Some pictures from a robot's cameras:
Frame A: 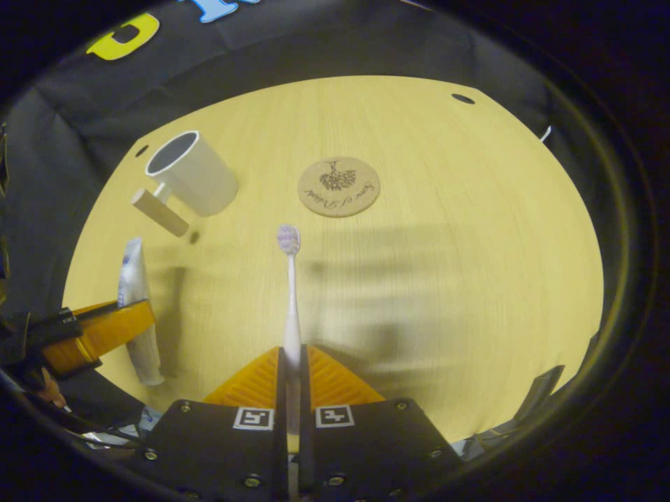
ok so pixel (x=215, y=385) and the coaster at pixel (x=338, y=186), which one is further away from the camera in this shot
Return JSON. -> {"answer": "coaster at pixel (x=338, y=186)"}
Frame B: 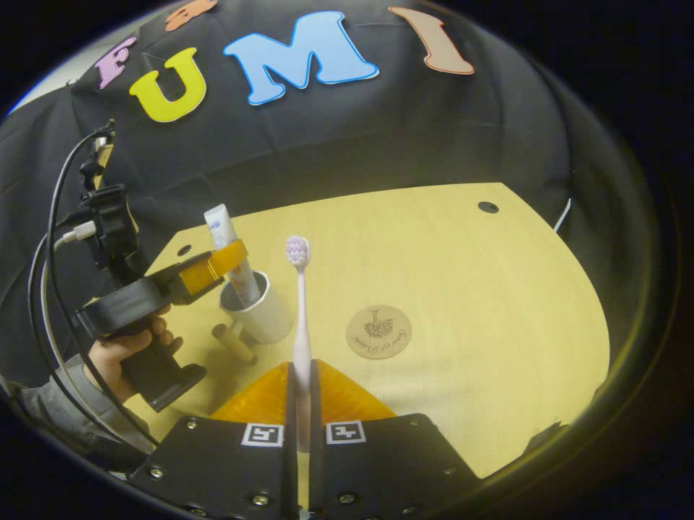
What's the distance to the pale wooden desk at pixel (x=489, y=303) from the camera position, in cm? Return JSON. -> {"answer_cm": 29.9}
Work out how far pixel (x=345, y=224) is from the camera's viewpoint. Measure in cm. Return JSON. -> {"answer_cm": 51.7}
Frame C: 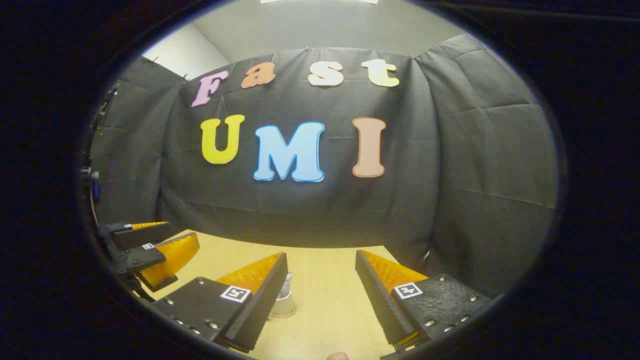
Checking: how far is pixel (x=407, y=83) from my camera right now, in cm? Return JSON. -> {"answer_cm": 63.8}
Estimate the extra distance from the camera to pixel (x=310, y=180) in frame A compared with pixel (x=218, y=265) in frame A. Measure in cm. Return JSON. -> {"answer_cm": 3.1}
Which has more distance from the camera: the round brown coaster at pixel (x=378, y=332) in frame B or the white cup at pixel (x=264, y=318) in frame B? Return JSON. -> {"answer": "round brown coaster"}
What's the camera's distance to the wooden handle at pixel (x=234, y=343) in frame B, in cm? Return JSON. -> {"answer_cm": 21.8}
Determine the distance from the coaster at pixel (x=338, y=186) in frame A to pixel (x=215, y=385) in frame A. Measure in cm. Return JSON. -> {"answer_cm": 25.3}
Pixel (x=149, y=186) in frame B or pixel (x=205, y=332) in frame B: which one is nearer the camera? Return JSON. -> {"answer": "pixel (x=205, y=332) in frame B"}
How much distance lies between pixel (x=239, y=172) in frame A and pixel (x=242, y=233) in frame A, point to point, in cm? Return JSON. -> {"answer_cm": 11.1}
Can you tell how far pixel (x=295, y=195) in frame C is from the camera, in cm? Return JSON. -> {"answer_cm": 72.6}
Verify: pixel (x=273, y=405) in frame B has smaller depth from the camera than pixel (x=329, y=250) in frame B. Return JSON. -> {"answer": true}
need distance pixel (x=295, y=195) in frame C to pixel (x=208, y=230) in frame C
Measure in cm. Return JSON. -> {"answer_cm": 59.6}
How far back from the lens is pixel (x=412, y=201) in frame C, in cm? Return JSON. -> {"answer_cm": 65.5}
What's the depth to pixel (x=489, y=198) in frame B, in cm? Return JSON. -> {"answer_cm": 54.2}
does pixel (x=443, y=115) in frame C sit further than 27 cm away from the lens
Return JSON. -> {"answer": true}
